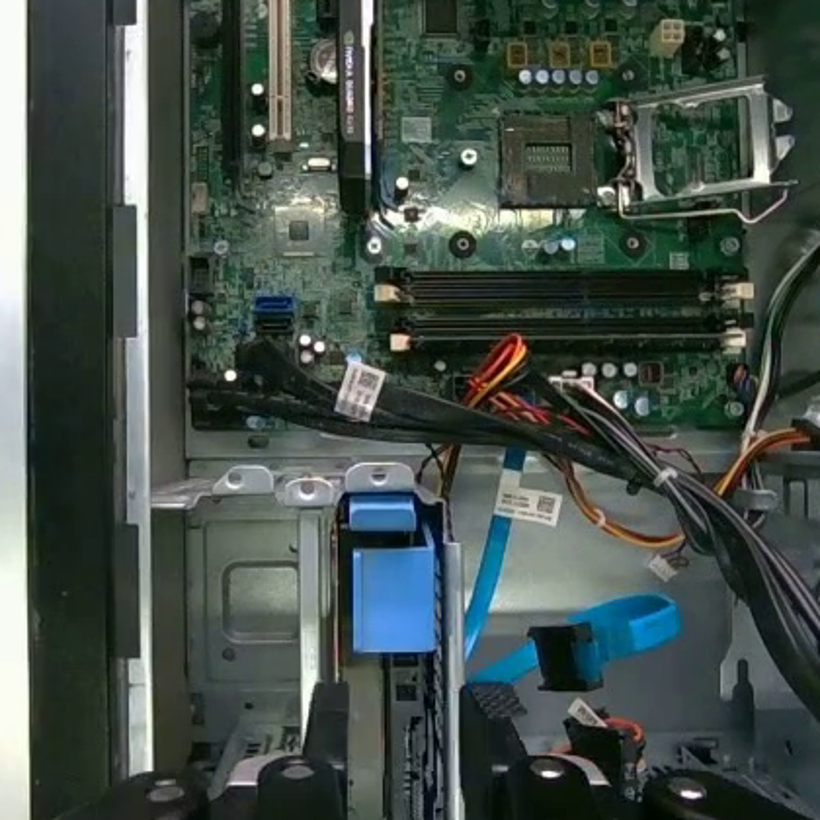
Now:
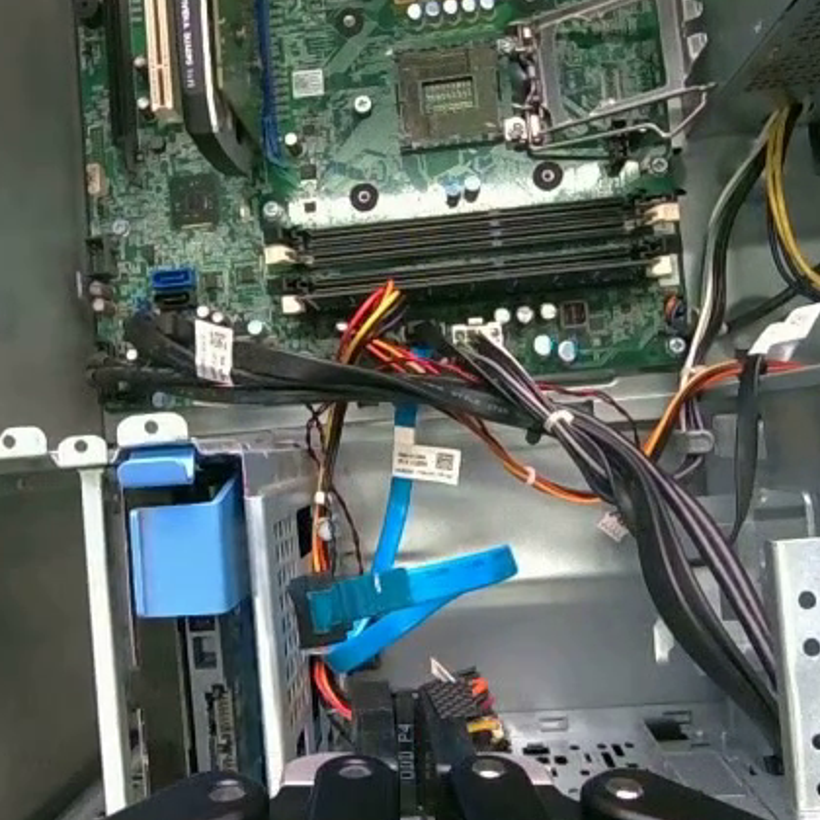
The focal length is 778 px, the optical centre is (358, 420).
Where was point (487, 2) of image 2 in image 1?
[592, 78]
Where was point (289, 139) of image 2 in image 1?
[401, 183]
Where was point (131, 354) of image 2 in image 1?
[230, 375]
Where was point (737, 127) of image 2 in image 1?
[798, 217]
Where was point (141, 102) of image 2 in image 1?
[256, 129]
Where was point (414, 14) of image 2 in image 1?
[525, 79]
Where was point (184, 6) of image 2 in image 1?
[348, 55]
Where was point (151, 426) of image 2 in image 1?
[379, 475]
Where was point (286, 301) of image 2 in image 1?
[394, 339]
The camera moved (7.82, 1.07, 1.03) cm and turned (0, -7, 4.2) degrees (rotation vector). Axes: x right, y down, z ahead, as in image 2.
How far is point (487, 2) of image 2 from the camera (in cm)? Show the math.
Match in image 1: (592, 78)
Lens distortion: small
With the camera's turn undone = (592, 78) rotated by (0, 7, -4.2) degrees = (673, 42)
Disparity in x = 673 - 487 = 186 px
Pixels from centre = 673 - 358 = 315 px
Depth = (focal length * move right - pixels from centre * move ahead) / disparity = (778 * 7.82 - 315 * 1.03) / 186 = (6083.96 - 324.45) / 186 = 5759.51 / 186 = 31.0 cm
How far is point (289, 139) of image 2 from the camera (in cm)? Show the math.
Match in image 1: (401, 183)
Lens distortion: small
With the camera's turn undone = (401, 183) rotated by (0, 7, -4.2) degrees = (480, 174)
Disparity in x = 480 - 289 = 191 px
Pixels from centre = 480 - 358 = 122 px
Depth = (focal length * move right - pixels from centre * move ahead) / disparity = (778 * 7.82 - 122 * 1.03) / 191 = (6083.96 - 125.66) / 191 = 5958.3 / 191 = 31.2 cm
